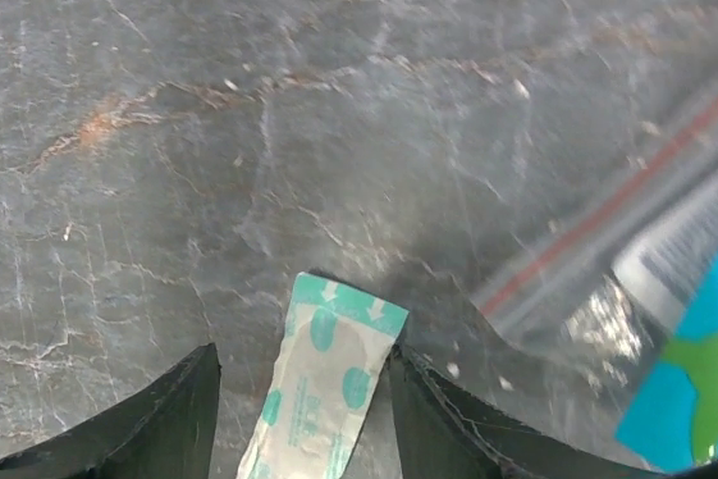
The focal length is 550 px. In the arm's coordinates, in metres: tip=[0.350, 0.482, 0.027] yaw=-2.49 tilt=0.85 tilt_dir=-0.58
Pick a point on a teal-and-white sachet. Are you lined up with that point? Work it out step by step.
Teal-and-white sachet: pixel (344, 327)
Spot straight below the gripper: (319, 347)
Gap right in the picture ≈ 0.008 m
Gap up in the picture ≈ 0.006 m
Picture right, in the arm's axes = (cos(yaw), sin(yaw)) = (cos(-2.49), sin(-2.49)) = (-0.795, -0.606)
Picture up, in the arm's axes = (-sin(yaw), cos(yaw)) = (0.606, -0.795)
Move = gap right * picture right + gap up * picture up = 0.008 * (-0.795, -0.606) + 0.006 * (0.606, -0.795) = (-0.003, -0.010) m
New position = tip + move = (0.350, 0.482) + (-0.003, -0.010) = (0.347, 0.472) m
Distance to move = sqrt((-0.003)^2 + (-0.010)^2) = 0.010 m
Lined up (within 0.02 m)? 0.010 < 0.02, so yes
